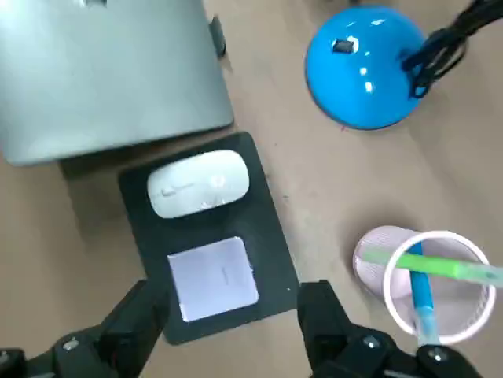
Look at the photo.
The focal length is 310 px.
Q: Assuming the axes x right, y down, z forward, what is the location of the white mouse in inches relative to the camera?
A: (-2.3, -0.4, 12.7)
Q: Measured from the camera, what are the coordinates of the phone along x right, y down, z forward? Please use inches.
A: (-1.8, 3.8, 13.5)
